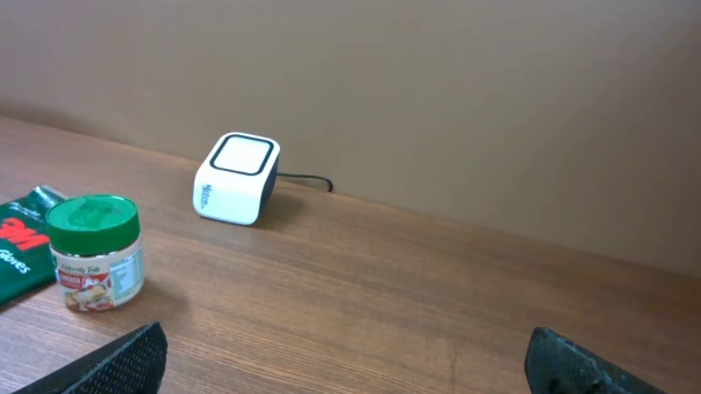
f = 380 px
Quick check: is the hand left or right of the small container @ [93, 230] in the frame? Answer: right
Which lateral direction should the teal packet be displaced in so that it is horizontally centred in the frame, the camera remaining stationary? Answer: right
